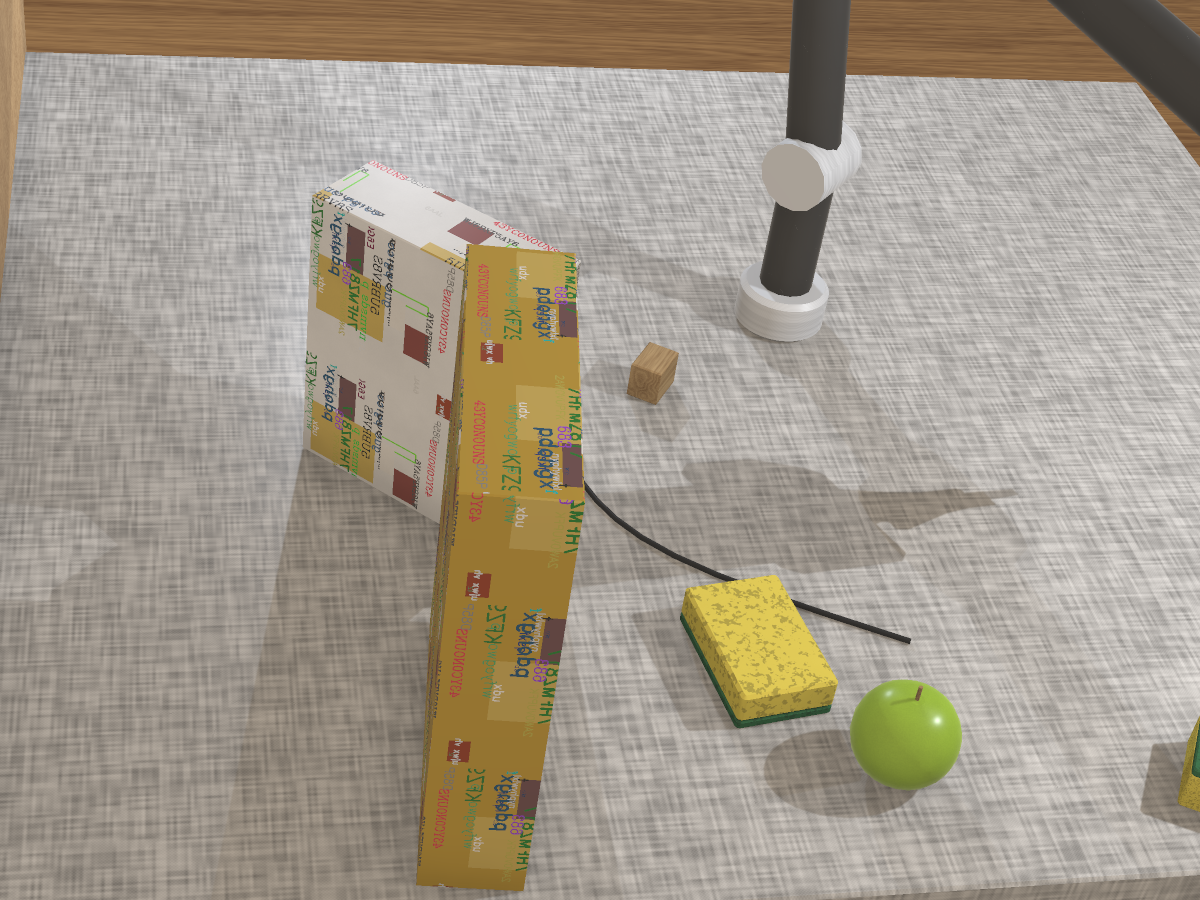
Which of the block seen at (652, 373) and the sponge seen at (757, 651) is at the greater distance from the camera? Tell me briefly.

The block.

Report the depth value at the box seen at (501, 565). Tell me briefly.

Looks like 0.91 meters.

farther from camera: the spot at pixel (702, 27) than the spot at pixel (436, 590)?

Yes.

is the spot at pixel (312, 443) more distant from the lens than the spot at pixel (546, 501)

Yes.

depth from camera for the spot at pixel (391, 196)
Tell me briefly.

About 1.20 meters.

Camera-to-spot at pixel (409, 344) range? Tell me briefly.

It's about 1.21 meters away.

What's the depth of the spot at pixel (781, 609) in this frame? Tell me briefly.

Somewhere near 1.22 meters.

